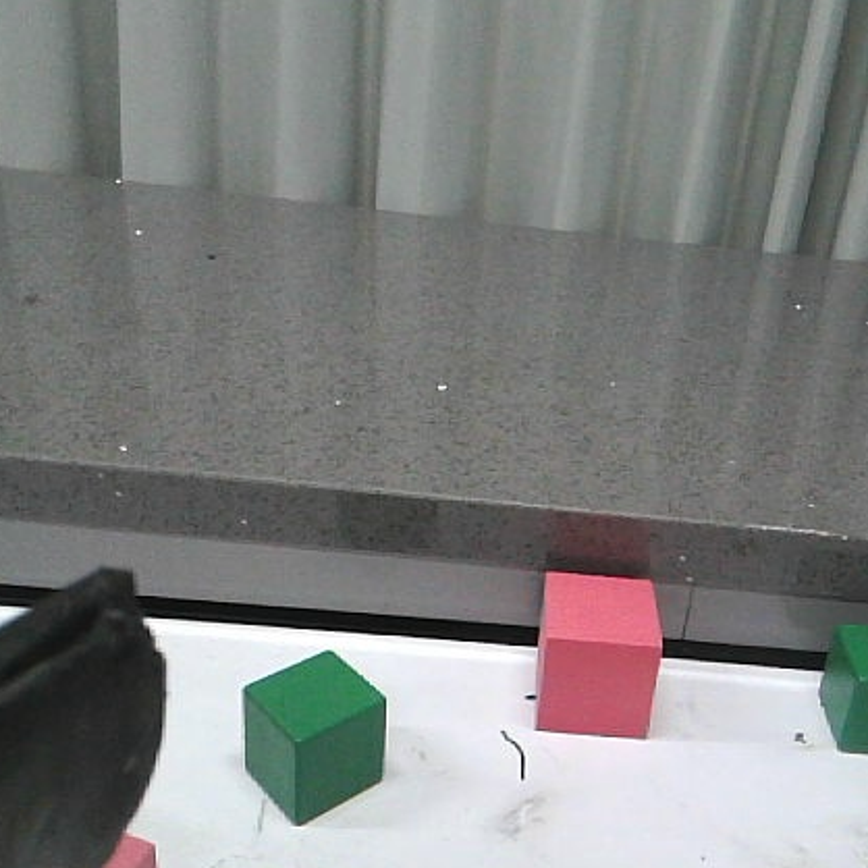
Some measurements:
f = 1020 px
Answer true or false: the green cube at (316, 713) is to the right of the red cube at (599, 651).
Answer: false
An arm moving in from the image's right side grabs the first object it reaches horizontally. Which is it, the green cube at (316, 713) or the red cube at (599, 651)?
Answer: the red cube
